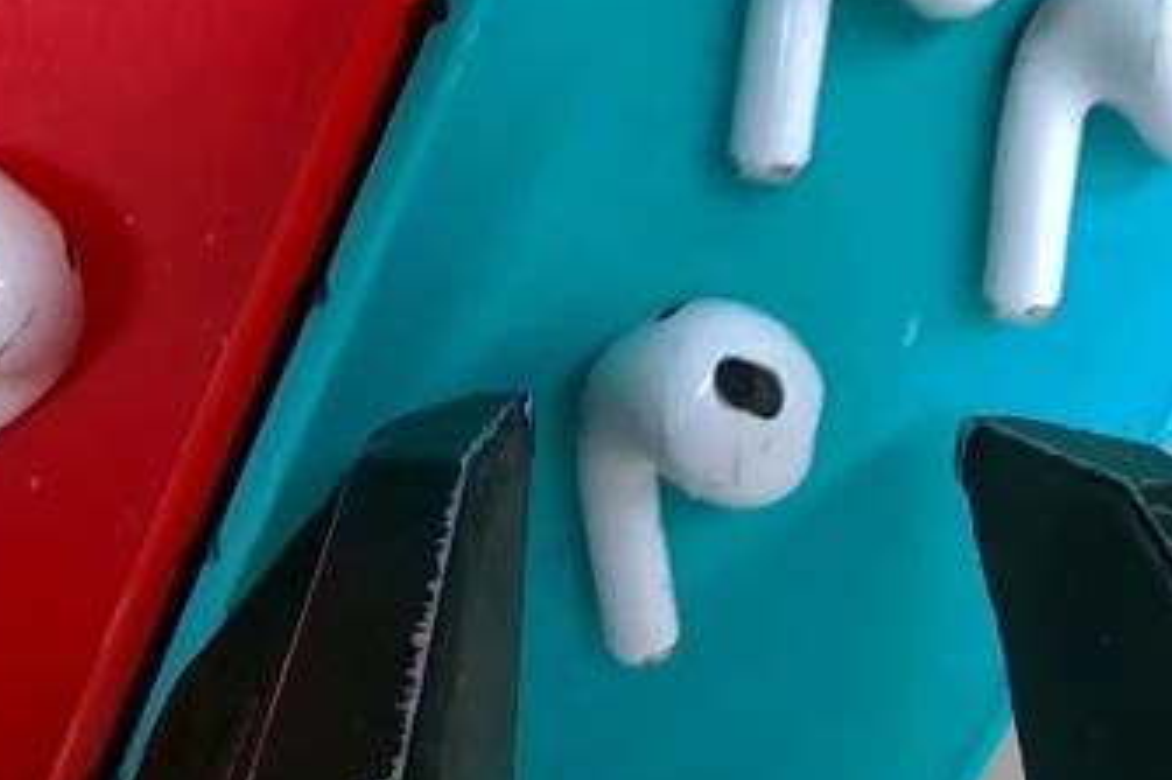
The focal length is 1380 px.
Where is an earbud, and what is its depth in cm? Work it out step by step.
Position in the image: (683, 431)
Edge pixels: (588, 566), (777, 319)
Size in pixels = √((777 − 588)² + (566 − 319)²) = 311 px
Real size ≈ 2.3 cm
Depth = focal length × real size / size in pixels = 1380 × 2.3 / 311 = 10.2 cm
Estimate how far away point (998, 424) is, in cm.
10.3
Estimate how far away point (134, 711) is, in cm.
7.5
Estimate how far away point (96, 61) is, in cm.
8.9
